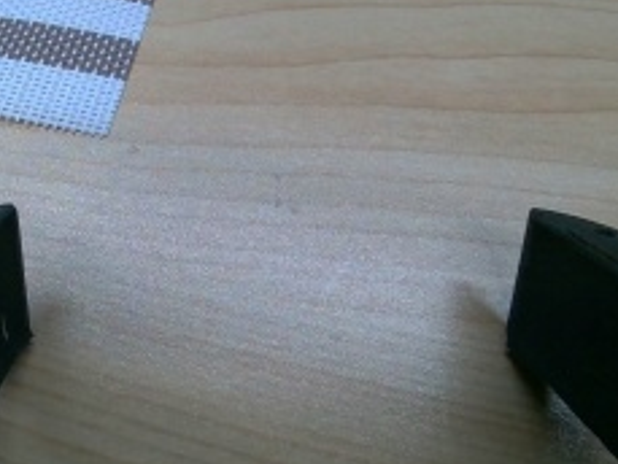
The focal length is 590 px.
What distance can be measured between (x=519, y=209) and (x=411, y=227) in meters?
0.022

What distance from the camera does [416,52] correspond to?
13.6 centimetres

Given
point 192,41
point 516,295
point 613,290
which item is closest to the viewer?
point 613,290

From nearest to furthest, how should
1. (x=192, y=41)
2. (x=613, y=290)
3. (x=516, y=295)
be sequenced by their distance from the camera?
(x=613, y=290)
(x=516, y=295)
(x=192, y=41)

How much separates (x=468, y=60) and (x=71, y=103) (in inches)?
3.48

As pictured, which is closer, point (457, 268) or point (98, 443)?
point (98, 443)

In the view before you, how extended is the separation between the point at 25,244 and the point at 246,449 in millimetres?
54

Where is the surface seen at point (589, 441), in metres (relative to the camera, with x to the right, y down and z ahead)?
(0.044, 0.034, 0.105)

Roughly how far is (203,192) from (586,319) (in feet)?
0.216

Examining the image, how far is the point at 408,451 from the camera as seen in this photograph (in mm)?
99

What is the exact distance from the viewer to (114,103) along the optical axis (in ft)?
0.385

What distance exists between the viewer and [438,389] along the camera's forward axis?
0.341ft

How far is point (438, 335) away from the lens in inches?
4.26

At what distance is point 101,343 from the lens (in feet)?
0.319

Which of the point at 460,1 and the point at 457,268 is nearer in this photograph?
the point at 457,268

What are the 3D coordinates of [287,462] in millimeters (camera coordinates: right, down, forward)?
(-4, 36, 95)

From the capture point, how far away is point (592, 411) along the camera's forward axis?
0.271ft

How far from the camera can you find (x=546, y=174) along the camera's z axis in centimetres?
12.7

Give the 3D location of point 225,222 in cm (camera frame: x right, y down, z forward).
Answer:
(-1.6, -0.2, 11.0)

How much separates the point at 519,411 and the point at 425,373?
0.052 ft

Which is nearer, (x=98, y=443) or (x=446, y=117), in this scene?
(x=98, y=443)

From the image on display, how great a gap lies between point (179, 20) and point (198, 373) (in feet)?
0.263

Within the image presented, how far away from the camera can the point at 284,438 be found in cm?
9.6
